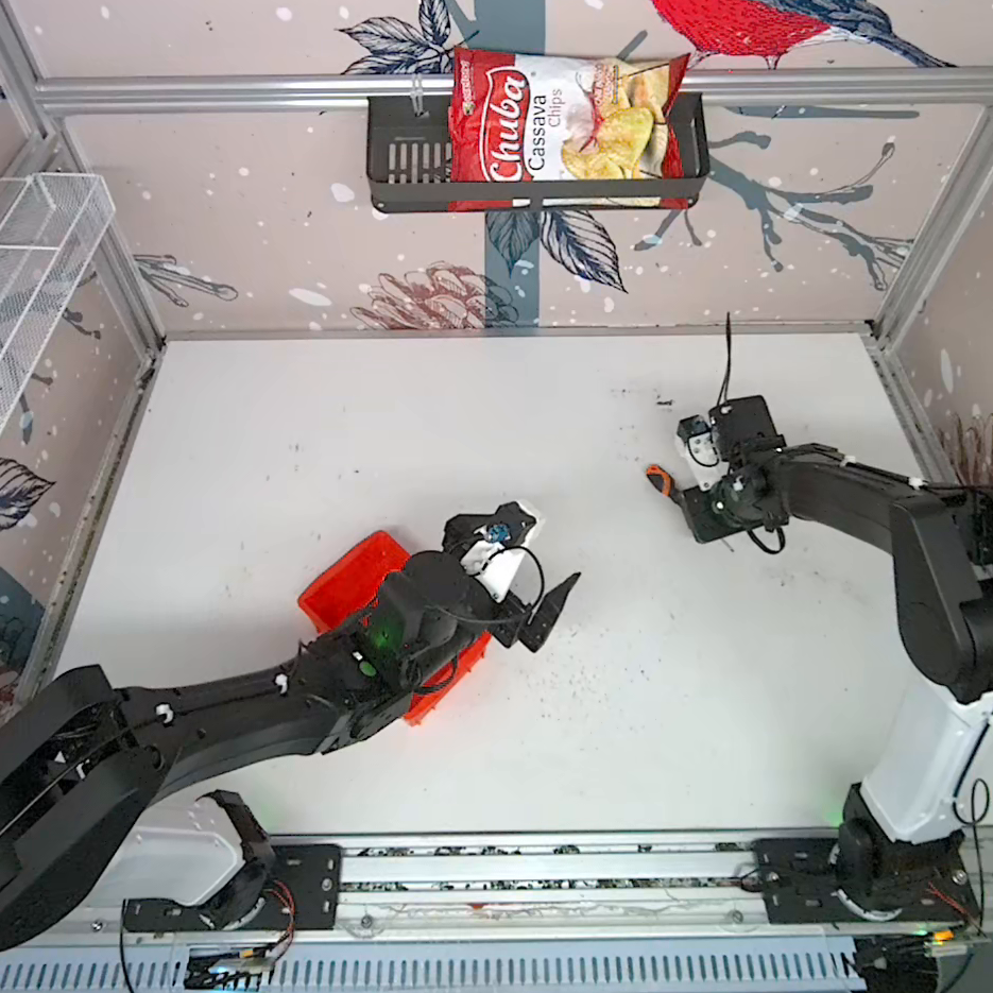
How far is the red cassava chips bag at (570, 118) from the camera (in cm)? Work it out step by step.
Edge pixels: (568, 181), (571, 56)
Real size ≈ 13.5 cm
Apparent size = sqrt((571 - 568)^2 + (181 - 56)^2) = 125 px
Focal length ≈ 770 px
Depth = focal length * real size / apparent size = 770 * 13.5 / 125 = 83.2 cm
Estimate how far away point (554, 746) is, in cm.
84.2
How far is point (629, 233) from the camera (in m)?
1.155
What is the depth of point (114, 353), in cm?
118.6
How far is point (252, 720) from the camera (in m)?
0.523
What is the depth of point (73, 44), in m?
0.915
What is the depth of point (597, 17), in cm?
91.2
